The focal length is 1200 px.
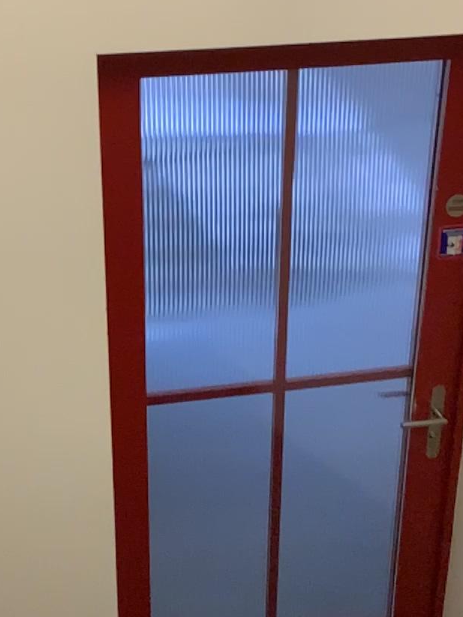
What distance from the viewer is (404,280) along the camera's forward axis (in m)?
4.09

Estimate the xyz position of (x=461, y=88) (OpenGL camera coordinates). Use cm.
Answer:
(56, 53, -293)

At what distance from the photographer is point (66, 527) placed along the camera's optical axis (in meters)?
2.77

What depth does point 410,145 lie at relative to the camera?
3.92m

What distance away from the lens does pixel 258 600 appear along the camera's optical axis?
159 inches

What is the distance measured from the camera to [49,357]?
2573mm

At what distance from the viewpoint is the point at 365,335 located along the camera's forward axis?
4296 millimetres

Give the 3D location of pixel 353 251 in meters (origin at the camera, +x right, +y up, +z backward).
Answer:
(0.43, 0.20, -4.24)

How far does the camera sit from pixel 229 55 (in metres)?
2.44

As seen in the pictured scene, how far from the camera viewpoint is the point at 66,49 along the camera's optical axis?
2.30 metres

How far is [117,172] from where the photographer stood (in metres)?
2.50

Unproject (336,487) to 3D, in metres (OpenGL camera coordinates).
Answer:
(0.38, -0.65, -4.35)
